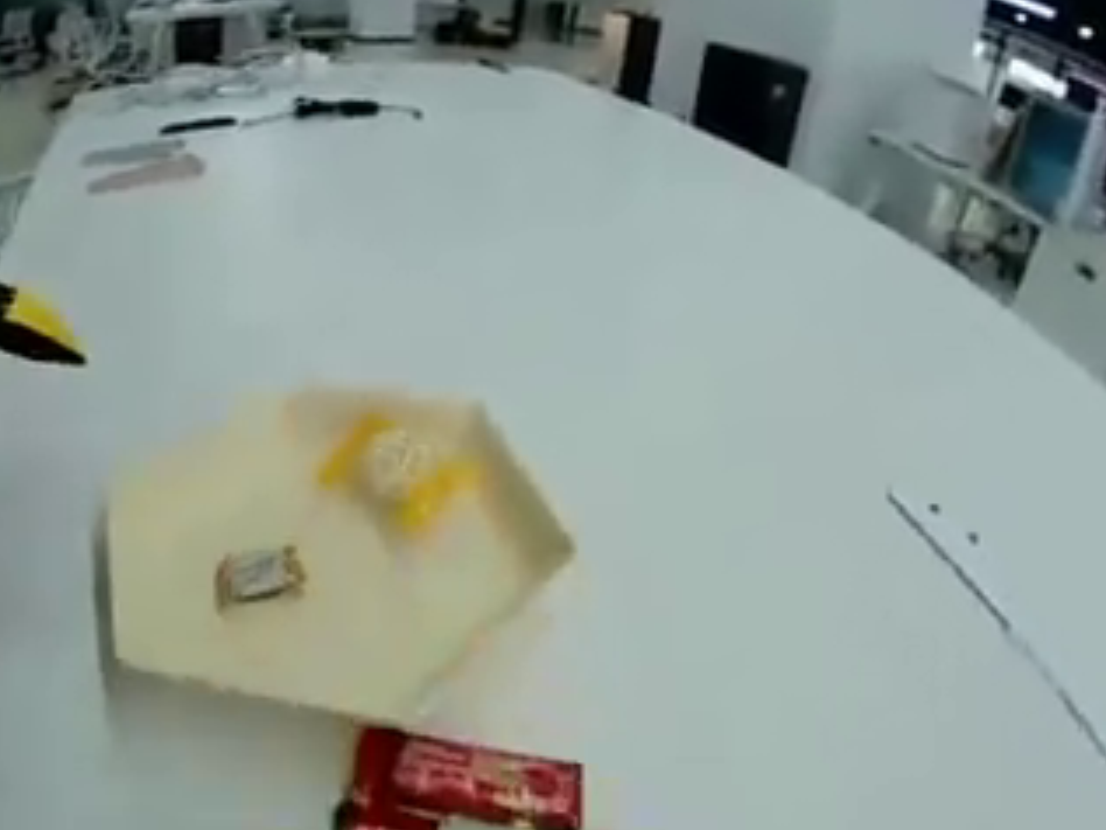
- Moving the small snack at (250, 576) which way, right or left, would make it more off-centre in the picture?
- Left.
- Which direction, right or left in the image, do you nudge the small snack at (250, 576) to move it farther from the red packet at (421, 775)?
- Left.
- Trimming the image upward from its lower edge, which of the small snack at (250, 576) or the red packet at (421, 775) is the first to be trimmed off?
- The red packet.
